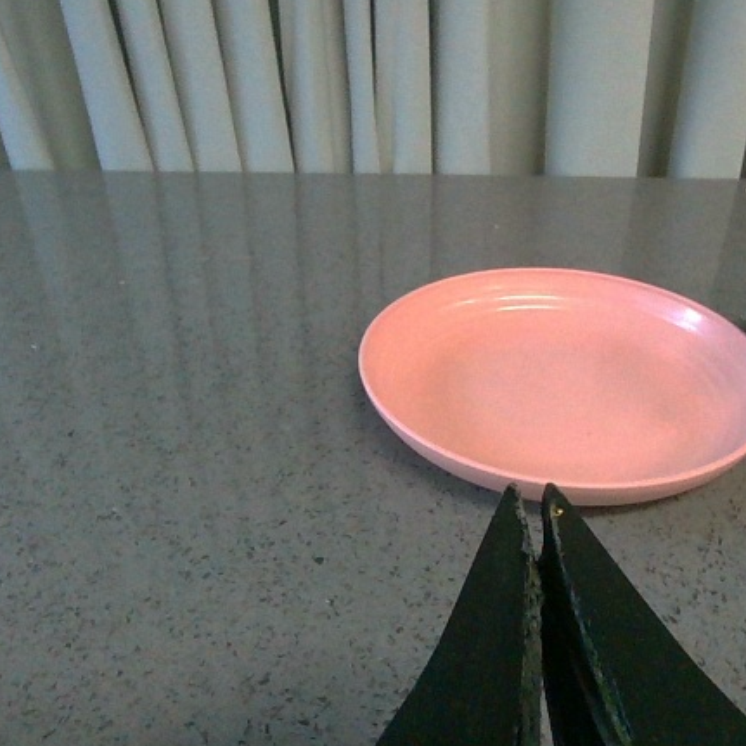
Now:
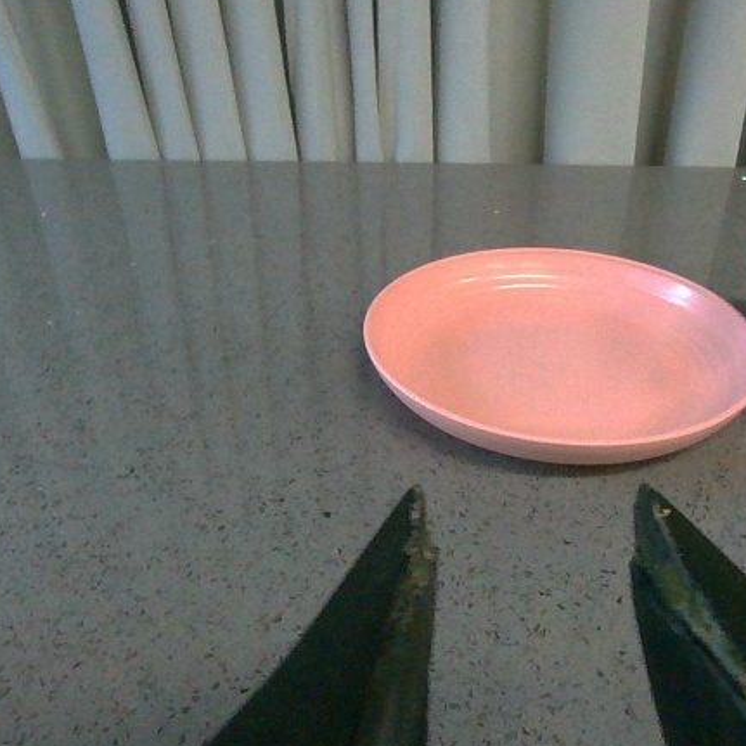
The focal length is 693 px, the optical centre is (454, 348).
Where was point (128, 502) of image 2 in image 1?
[109, 547]
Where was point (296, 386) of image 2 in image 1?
[288, 416]
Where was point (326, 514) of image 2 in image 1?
[317, 560]
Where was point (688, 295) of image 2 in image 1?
[697, 319]
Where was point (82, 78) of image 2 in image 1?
[73, 87]
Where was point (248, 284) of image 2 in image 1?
[240, 304]
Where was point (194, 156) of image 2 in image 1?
[188, 167]
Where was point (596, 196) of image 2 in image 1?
[598, 209]
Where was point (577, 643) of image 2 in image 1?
hidden
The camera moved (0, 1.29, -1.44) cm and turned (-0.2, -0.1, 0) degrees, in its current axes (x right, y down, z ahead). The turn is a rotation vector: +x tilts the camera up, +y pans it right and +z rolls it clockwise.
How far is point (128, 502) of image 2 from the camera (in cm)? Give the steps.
Same point in image 1: (109, 547)
Lens distortion: small
Corrected for the turn = (109, 547) rotated by (0.2, 0.1, 0) degrees = (111, 544)
Disparity in y = 544 - 502 = 42 px
Pixels from centre = 544 - 348 = 196 px
Depth = (focal length · move down - pixels from centre · move ahead) / disparity = (693 · 1.29 - 196 · (-1.44)) / 42 = (893.97 - (-282.24)) / 42 = 1176.21 / 42 = 28.0 cm
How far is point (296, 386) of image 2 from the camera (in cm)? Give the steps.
Same point in image 1: (288, 416)
Lens distortion: small
Corrected for the turn = (288, 416) rotated by (0.2, 0.1, 0) degrees = (289, 414)
Disparity in y = 414 - 386 = 28 px
Pixels from centre = 414 - 348 = 66 px
Depth = (focal length · move down - pixels from centre · move ahead) / disparity = (693 · 1.29 - 66 · (-1.44)) / 28 = (893.97 - (-95.04)) / 28 = 989.01 / 28 = 35.3 cm
